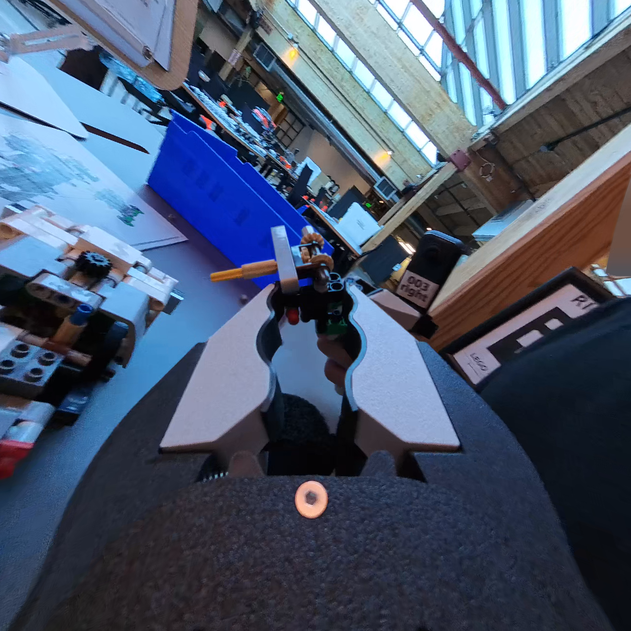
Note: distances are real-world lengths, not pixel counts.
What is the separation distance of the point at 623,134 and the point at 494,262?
0.46m

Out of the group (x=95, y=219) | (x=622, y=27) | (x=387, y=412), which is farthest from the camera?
(x=622, y=27)

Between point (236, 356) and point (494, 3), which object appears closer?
point (236, 356)

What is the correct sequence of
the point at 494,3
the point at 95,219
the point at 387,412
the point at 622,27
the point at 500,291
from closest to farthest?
the point at 387,412 < the point at 95,219 < the point at 500,291 < the point at 622,27 < the point at 494,3

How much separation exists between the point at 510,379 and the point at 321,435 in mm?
281

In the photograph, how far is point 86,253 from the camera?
12.1 cm

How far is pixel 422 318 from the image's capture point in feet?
0.68

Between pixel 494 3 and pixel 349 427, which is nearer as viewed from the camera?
pixel 349 427

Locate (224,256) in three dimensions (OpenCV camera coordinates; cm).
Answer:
(-13.8, -8.9, 40.0)

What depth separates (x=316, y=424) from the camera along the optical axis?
0.12 m

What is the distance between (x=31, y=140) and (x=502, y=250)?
90.2cm

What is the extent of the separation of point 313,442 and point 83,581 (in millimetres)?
78

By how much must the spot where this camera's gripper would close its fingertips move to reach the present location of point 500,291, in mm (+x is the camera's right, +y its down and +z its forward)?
(505, -51, 569)

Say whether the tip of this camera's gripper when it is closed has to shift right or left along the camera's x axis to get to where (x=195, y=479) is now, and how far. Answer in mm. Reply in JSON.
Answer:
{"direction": "left", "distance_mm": 25}

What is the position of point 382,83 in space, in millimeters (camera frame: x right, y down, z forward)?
(1145, -3969, 4532)

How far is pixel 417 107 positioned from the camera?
452.9 cm

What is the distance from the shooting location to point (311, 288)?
132 mm

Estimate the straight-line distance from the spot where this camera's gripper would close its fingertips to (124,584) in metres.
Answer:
0.13

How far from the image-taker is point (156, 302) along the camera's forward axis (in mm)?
149

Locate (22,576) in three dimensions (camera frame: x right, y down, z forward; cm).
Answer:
(-10.5, 9.4, 9.5)

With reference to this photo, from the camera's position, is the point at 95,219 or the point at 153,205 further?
the point at 153,205

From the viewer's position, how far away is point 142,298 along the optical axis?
13.7 cm

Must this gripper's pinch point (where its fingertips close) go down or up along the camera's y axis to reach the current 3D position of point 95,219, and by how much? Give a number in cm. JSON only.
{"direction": "up", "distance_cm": 7.5}

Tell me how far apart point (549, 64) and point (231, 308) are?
5.75 meters

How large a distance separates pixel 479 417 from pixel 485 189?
233.65 inches

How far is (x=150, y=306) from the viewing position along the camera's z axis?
0.15 metres

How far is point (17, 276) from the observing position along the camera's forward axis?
10.3cm
